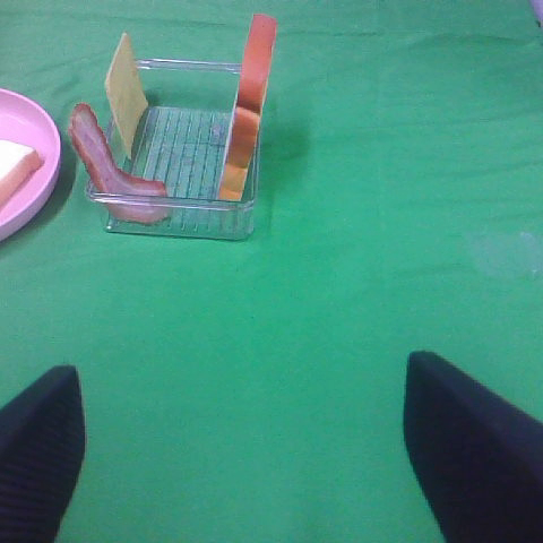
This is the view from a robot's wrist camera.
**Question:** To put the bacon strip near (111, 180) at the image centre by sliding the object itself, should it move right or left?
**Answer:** Right.

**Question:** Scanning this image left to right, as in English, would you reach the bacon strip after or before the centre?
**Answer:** Before.

